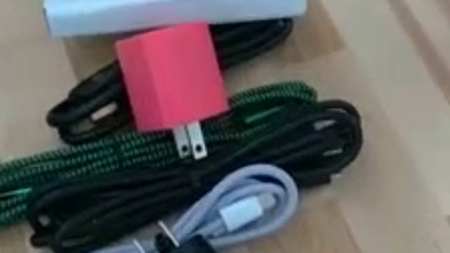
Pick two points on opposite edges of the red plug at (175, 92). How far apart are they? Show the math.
Physical size ≈ 5.5 cm
Endpoints: (159, 28), (193, 158)
Size in pixels = √((193 - 159)² + (158 - 28)²) = 134 px
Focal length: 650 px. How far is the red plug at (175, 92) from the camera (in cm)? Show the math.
Depth = focal length · physical size / size in pixels = 650 · 5.5 / 134 = 26.7 cm
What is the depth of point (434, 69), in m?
0.332
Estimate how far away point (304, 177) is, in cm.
28.4
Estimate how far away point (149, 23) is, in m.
0.290
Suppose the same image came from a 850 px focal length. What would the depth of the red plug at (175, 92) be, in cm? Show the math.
Depth = focal length · physical size / size in pixels = 850 · 5.5 / 134 = 34.9 cm
